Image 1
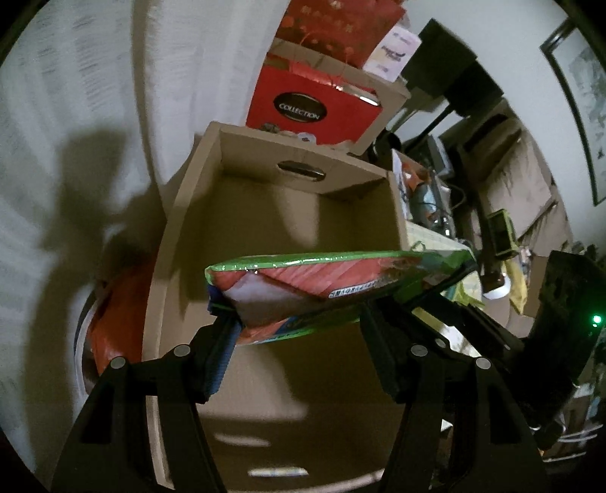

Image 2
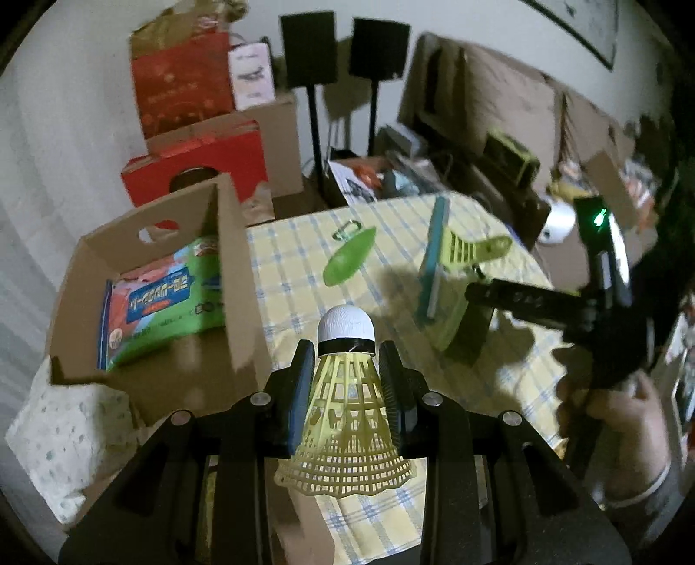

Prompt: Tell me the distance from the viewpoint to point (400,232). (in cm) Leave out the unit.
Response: 35.1

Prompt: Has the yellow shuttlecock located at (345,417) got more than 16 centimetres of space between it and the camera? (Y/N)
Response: N

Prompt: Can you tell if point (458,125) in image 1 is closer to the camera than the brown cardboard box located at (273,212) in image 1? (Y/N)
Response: N

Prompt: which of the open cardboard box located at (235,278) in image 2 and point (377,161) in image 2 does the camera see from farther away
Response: point (377,161) in image 2

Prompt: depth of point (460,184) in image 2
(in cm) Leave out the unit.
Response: 70.3

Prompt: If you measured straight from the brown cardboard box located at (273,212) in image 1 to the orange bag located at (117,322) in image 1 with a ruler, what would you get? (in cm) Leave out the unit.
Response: 32.1

